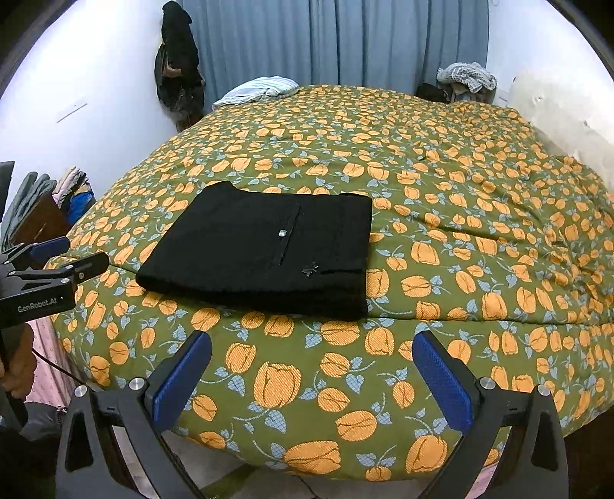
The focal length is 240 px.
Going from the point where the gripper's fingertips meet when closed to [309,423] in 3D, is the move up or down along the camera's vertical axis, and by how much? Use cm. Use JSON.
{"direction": "down", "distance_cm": 11.5}

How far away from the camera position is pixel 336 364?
0.230 metres

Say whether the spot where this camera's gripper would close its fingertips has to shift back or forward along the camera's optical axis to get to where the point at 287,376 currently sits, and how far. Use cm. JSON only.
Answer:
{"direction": "forward", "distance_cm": 9.1}

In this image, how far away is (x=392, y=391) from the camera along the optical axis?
207 millimetres

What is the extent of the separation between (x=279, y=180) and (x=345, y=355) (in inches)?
14.66

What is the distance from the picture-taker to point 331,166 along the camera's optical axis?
481 mm

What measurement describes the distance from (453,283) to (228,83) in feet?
9.331

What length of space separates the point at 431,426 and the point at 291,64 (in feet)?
8.788

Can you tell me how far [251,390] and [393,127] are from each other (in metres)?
0.915

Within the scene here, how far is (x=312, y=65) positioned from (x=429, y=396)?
2586 mm

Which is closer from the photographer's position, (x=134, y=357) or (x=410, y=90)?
(x=134, y=357)

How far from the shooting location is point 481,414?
0.049m

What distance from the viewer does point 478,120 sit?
81.9 cm

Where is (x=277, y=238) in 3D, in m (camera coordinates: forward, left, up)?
(0.305, 0.044, 0.032)

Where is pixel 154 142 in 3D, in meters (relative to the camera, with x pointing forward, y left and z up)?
(1.888, 1.691, 1.313)

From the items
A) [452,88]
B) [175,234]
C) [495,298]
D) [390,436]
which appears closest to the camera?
[390,436]

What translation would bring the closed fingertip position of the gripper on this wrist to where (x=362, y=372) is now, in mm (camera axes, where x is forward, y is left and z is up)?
(94, -53, -76)

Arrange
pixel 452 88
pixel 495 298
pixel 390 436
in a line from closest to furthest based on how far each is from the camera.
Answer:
pixel 390 436 → pixel 495 298 → pixel 452 88

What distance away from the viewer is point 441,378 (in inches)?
3.09

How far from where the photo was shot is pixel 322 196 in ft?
1.181

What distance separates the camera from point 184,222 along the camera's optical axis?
351 millimetres

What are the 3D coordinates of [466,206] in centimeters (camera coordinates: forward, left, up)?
(41.9, -33.6, 12.4)

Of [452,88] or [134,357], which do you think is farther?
[452,88]

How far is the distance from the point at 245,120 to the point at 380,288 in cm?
89.4

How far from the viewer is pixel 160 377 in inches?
2.75

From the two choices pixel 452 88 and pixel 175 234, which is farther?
pixel 452 88

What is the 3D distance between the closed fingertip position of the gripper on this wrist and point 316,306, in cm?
13.0
